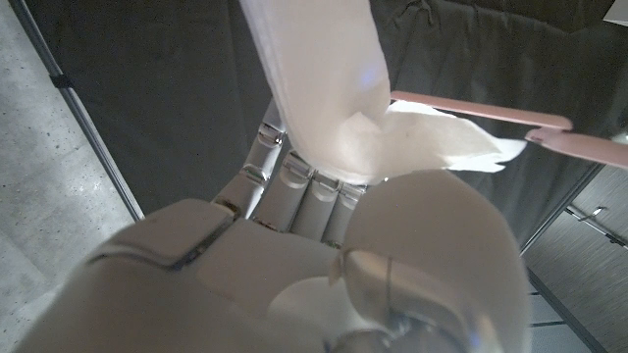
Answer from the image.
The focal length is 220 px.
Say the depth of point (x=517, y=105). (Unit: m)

About 0.594 metres from the camera.

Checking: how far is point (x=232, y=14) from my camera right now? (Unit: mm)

Roughly 439 millimetres from the viewpoint.

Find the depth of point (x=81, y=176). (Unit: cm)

Somewhere near 61.8 centimetres.

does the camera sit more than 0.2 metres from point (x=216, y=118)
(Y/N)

Y

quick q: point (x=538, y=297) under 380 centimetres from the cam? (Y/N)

Y

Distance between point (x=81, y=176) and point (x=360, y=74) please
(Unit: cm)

approx 86.6 centimetres

